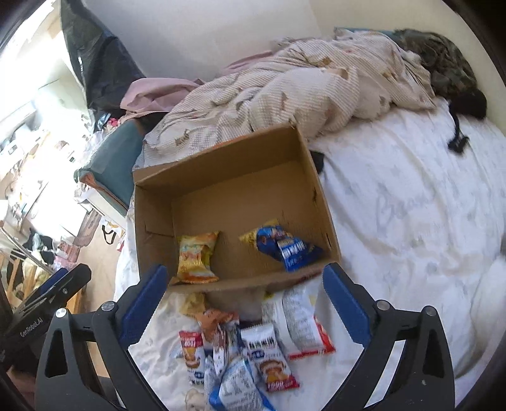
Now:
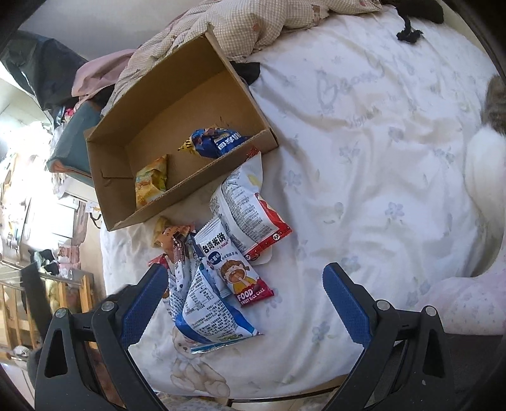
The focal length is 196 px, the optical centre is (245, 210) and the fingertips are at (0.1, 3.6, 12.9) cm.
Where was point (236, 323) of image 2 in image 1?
[263, 405]
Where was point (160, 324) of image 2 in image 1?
[173, 384]
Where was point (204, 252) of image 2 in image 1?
[249, 347]
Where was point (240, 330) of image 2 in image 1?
[265, 409]
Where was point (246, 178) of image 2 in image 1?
[308, 299]
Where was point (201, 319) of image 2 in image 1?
[236, 401]
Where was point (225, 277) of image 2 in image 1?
[262, 369]
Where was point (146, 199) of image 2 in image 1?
[190, 272]
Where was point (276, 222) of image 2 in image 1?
[325, 343]
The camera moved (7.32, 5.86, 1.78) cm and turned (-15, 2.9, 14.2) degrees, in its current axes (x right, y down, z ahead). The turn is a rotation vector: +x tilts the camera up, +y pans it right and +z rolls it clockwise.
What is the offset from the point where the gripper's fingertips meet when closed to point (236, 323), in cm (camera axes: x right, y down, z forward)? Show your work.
Match in image 1: (263, 405)
Lens distortion: too large to triangulate
Estimated depth ~ 17.6 cm
Right of the camera ~ -0.9 cm
Down from the camera ~ 11.7 cm
Offset = (right, down, depth) - fingertips = (-0.9, 11.7, 17.6) - (0.1, 3.6, 12.9) = (-1.0, 8.1, 4.7) cm
Between the fingers? no
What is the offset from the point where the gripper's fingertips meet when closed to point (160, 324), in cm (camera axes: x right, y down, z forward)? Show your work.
Match in image 1: (173, 384)
Lens distortion: too large to triangulate
Estimated depth ~ 25.0 cm
Right of the camera ~ -13.4 cm
Down from the camera ~ 18.2 cm
Offset = (right, down, depth) - fingertips = (-13.4, 18.2, 25.0) - (0.1, 3.6, 12.9) = (-13.5, 14.6, 12.1) cm
Between the fingers? no
